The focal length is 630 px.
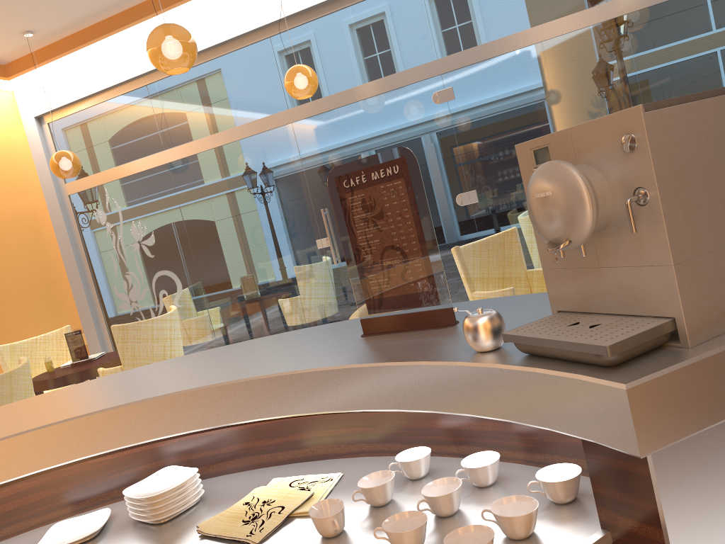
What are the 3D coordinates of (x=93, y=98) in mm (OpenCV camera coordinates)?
(-3154, -2041, 7371)

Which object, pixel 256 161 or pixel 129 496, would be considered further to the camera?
pixel 256 161

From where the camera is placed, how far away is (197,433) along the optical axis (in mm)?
1489

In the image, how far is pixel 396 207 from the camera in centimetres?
143

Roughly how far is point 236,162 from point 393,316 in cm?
573

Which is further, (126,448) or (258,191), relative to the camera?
(258,191)

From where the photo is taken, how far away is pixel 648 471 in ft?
2.89

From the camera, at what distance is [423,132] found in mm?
6117

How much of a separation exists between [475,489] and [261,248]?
5.92 metres

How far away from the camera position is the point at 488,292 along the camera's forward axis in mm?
4291

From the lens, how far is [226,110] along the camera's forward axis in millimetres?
6812

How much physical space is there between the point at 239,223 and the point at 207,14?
222 cm

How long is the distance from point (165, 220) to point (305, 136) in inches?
80.6

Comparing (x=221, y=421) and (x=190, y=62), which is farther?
(x=190, y=62)

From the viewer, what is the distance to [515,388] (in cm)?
99

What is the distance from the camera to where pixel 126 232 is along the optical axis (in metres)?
7.55

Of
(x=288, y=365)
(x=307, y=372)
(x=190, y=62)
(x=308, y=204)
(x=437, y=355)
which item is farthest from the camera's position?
(x=308, y=204)

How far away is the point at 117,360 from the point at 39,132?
12.0ft

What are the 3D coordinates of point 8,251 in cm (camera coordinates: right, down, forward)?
(-405, -24, 719)

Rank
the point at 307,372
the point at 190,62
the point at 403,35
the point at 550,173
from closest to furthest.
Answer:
the point at 550,173 → the point at 307,372 → the point at 190,62 → the point at 403,35

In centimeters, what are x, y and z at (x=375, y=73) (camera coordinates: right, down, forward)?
(13, -195, 618)

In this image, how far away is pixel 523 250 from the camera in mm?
5975

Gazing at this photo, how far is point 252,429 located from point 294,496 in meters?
0.29
